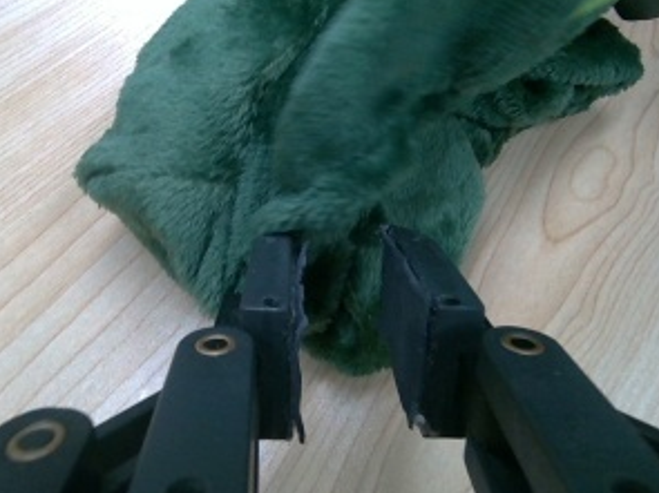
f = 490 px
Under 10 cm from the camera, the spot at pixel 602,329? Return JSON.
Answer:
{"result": false}
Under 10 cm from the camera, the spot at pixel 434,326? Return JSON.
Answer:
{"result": true}
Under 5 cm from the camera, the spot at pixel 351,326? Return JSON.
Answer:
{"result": false}
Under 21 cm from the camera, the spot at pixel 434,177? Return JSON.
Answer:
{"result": true}
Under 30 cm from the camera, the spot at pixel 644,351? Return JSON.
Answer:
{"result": true}
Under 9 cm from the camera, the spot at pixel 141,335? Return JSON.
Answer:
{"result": false}
